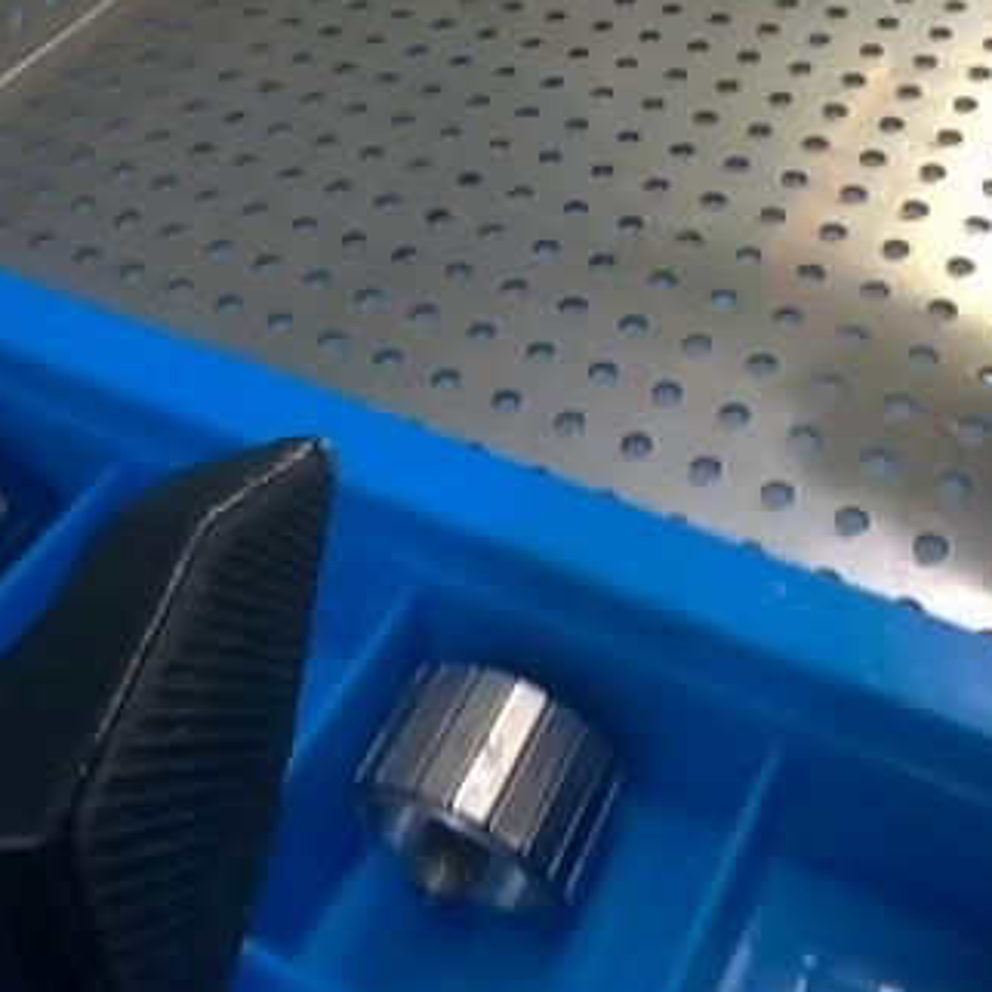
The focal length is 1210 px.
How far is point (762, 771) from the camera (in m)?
0.15
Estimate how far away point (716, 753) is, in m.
0.16
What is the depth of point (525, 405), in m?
0.25
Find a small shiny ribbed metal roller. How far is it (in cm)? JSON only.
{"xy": [488, 780], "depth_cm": 15.5}
